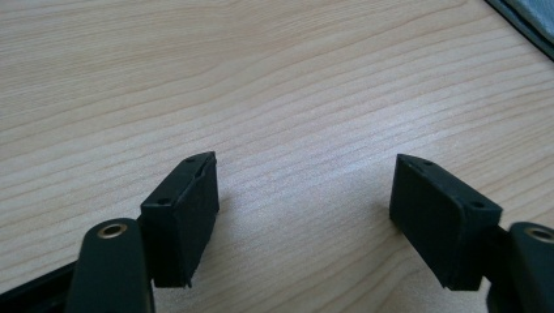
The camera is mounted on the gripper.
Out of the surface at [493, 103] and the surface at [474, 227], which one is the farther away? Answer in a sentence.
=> The more distant is the surface at [493, 103].
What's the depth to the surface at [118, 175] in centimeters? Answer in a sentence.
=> The camera is 11.3 centimeters from the surface at [118, 175].
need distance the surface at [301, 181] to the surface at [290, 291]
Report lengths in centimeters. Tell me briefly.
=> Around 4.0 centimeters, point to point.
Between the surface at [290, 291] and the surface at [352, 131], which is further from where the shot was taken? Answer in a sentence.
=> That's the surface at [352, 131].
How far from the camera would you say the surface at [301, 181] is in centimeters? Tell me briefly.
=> Depth: 11.1 centimeters.
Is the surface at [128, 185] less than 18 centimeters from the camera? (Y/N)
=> Y
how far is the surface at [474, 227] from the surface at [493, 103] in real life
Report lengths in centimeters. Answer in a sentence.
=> I'd say 10.0 centimeters.
